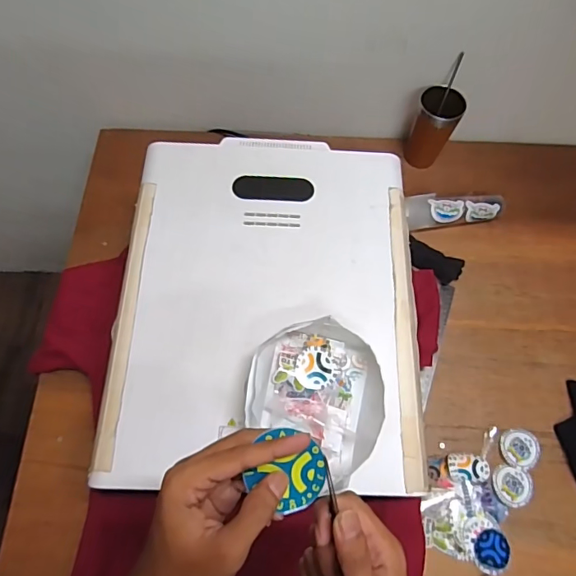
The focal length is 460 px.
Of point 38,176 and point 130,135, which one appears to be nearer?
point 130,135

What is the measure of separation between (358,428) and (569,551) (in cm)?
40.4

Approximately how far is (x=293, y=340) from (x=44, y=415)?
0.41 meters

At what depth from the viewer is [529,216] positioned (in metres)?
0.94

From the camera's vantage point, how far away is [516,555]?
67.1 cm

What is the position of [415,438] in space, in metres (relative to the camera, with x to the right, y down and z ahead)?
(0.159, 0.186, 0.571)

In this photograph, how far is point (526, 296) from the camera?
33.32 inches

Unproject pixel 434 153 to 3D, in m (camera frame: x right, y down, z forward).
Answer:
(0.289, -0.267, 0.913)

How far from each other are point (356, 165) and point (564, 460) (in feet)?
1.85

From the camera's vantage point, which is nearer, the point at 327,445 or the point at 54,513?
the point at 327,445

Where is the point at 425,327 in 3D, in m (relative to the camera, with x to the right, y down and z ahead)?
(0.237, 0.067, 0.793)

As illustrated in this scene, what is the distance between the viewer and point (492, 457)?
725 mm

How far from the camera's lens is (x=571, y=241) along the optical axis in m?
0.92

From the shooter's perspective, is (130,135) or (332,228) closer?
(332,228)

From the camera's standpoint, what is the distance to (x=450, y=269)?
82.9cm

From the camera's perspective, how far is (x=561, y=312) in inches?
32.79

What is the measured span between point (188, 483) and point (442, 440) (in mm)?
541

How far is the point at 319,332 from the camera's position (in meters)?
0.59

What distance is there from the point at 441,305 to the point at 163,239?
0.49 m

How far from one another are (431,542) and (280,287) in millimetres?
432

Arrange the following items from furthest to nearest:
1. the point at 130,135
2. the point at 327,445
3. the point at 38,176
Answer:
the point at 38,176 → the point at 130,135 → the point at 327,445

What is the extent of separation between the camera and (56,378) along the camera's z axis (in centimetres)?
73.0

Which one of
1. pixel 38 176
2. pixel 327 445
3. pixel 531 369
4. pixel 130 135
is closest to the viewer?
pixel 327 445
